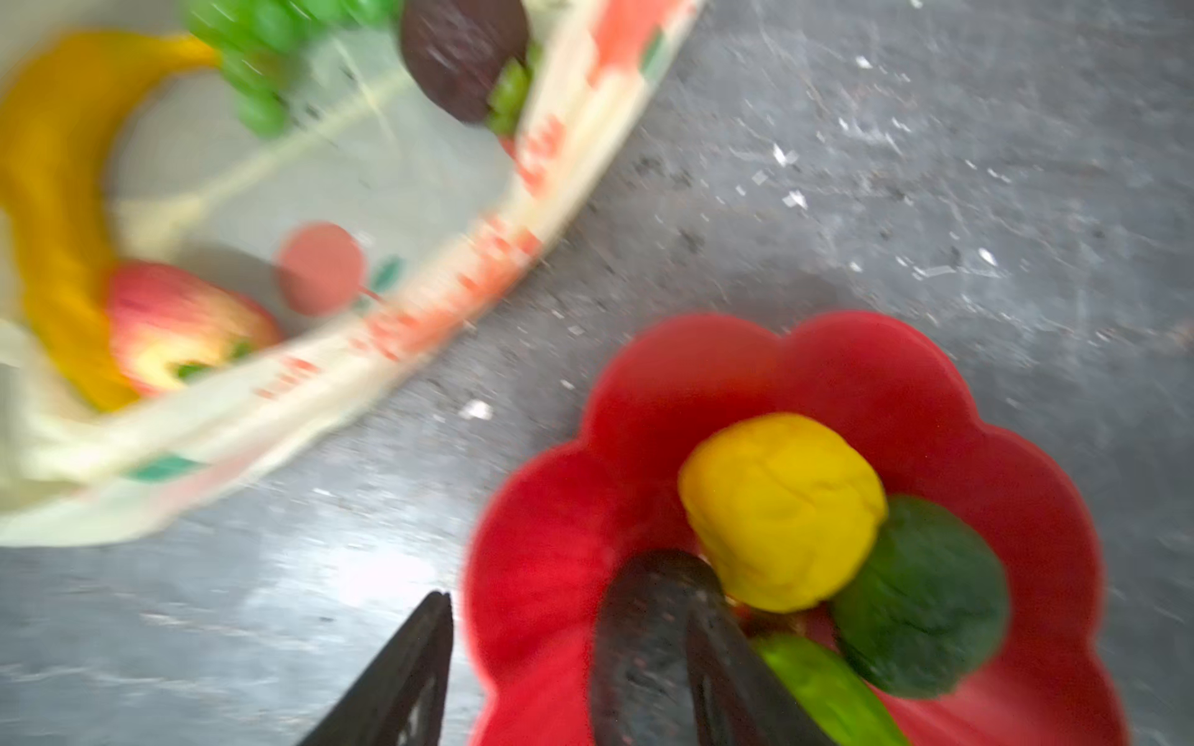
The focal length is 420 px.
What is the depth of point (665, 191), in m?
0.22
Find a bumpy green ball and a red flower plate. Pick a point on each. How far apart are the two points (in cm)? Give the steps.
Bumpy green ball: at (923, 601), depth ≈ 15.6 cm
Red flower plate: at (645, 400), depth ≈ 17.1 cm
Gap in the image plane ≈ 12.3 cm
Depth gap = 17.1 - 15.6 = 1.5 cm
Distance = √(gap in the image plane² + depth gap²) = √(12.3² + 1.5²) = 12.4 cm
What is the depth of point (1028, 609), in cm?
17.9
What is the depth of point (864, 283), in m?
0.23
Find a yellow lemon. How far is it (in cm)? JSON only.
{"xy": [782, 510], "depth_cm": 14.6}
